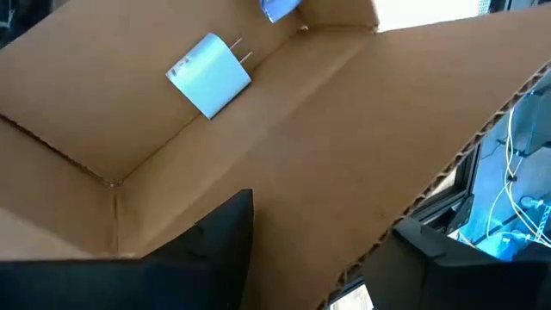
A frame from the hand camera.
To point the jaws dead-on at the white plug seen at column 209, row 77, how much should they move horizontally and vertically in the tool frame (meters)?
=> You'd move 0.056 m left and 0.038 m up.
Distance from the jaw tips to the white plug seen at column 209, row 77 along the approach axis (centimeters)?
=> I'd say 10.5 cm.
